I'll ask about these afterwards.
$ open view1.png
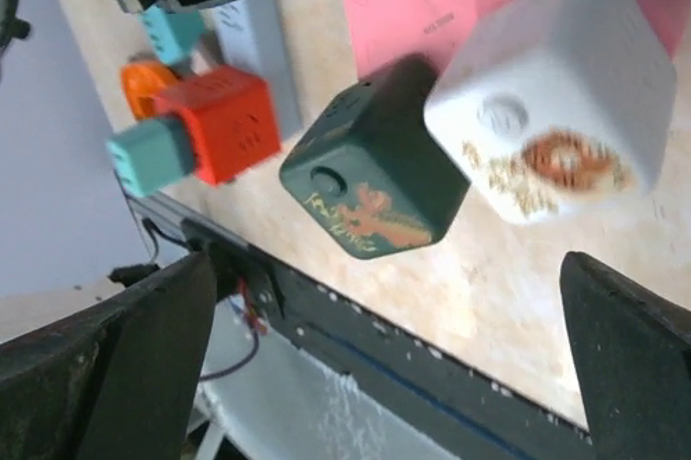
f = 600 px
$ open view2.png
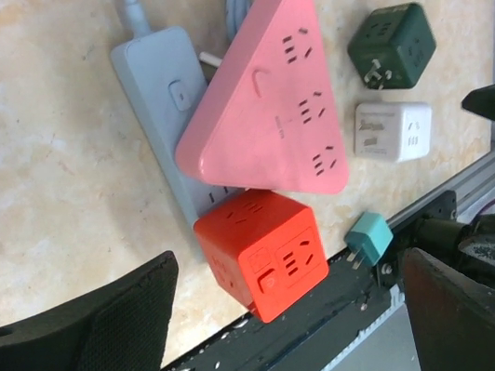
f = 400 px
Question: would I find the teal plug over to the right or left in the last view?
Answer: right

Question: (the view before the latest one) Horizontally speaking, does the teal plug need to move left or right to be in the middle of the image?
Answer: right

